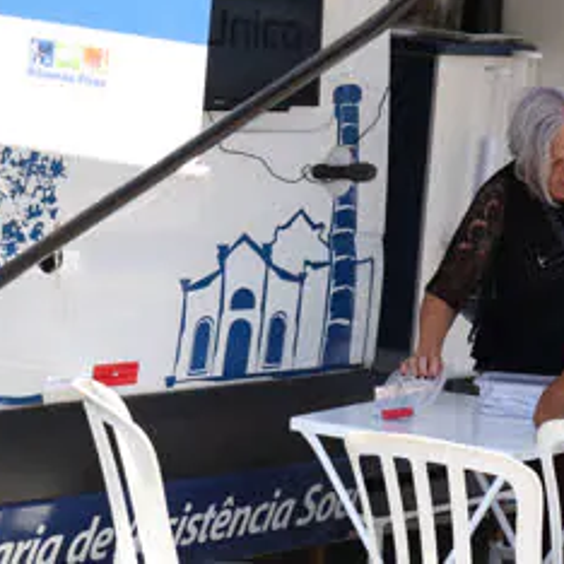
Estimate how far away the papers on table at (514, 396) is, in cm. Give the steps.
Endpoints: (474, 380), (545, 389)
Physical size: about 16.9 cm
Size in pixels = sqrt((545 - 474)^2 + (389 - 380)^2) = 72 px
Focal length: about 3570 px
Distance from the camera = focal length * physical size / size in pixels = 3570 * 16.9 / 72 = 838.0 cm
